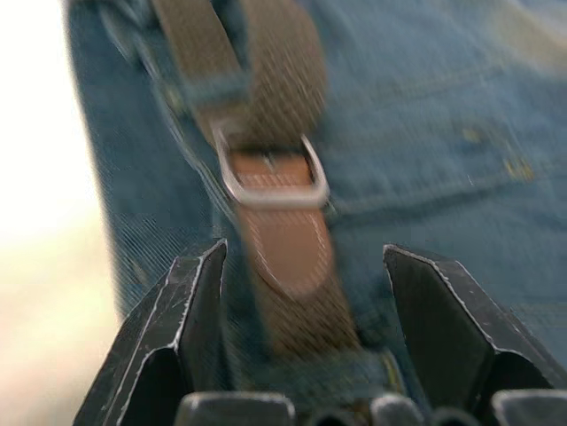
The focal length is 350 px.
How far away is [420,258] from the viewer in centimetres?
8.3

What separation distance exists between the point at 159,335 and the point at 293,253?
6.0cm

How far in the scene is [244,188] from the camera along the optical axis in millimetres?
118

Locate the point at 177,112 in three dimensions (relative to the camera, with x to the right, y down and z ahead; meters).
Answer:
(-0.048, -0.046, 0.155)

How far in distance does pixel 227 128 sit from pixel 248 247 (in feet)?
0.130

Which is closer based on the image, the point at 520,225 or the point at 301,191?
the point at 301,191

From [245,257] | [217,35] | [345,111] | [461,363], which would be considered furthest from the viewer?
[345,111]

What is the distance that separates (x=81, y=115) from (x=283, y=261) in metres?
0.118

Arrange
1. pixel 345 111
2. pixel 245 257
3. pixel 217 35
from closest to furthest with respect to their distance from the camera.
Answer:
pixel 245 257 → pixel 217 35 → pixel 345 111

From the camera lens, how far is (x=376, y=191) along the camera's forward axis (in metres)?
0.156

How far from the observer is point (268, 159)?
0.116 metres

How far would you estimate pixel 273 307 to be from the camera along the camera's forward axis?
3.85 inches

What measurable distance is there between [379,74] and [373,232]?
11.5cm

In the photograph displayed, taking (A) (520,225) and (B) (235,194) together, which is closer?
(B) (235,194)

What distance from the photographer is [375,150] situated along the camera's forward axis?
0.171m

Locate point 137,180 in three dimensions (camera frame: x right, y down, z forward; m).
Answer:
(-0.060, -0.014, 0.141)

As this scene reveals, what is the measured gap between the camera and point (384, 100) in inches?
7.73

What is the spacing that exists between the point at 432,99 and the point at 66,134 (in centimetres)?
19.4

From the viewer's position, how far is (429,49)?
0.779ft

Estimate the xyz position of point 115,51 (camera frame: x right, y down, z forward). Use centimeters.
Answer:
(-8.6, -8.3, 17.3)

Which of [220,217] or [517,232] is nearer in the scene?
[220,217]

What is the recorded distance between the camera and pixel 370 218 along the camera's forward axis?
0.148m

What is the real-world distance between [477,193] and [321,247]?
0.097 metres
